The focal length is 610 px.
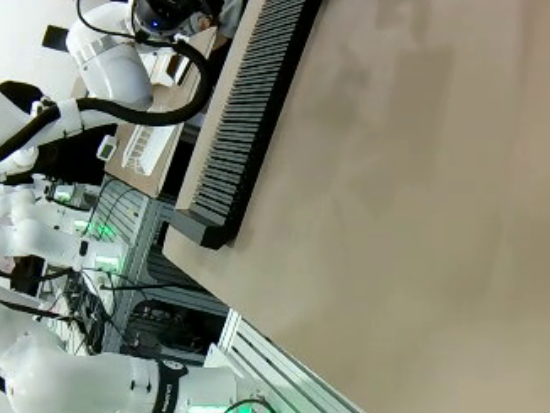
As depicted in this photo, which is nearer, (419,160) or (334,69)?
(419,160)

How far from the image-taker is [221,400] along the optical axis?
991 millimetres

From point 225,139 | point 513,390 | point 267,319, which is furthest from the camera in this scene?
point 225,139

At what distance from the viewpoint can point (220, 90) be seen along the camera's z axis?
3.668 feet

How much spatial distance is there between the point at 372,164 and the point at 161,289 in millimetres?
1555

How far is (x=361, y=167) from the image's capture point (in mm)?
637

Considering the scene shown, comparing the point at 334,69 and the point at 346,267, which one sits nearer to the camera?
the point at 346,267

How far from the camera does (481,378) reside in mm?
406

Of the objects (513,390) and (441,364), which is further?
(441,364)

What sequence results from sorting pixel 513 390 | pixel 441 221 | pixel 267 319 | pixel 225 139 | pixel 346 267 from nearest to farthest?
1. pixel 513 390
2. pixel 441 221
3. pixel 346 267
4. pixel 267 319
5. pixel 225 139

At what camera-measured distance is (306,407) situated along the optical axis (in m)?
0.85

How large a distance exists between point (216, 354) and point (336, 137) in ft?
1.89

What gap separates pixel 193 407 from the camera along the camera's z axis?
0.96m

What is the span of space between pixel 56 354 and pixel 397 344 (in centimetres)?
60.4

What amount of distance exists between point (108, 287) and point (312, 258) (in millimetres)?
1446

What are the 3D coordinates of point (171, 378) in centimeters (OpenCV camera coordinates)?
(-17.6, 28.5, 97.6)

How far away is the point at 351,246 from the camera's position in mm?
606

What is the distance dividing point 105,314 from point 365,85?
159.1 centimetres

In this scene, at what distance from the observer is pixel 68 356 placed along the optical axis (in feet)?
2.97

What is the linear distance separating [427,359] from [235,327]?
0.69 m

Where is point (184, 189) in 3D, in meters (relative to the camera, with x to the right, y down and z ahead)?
(-0.160, -0.032, 1.068)

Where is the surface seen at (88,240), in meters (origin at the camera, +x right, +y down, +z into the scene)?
(-0.655, 0.108, 2.062)

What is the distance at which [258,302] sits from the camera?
0.75 meters
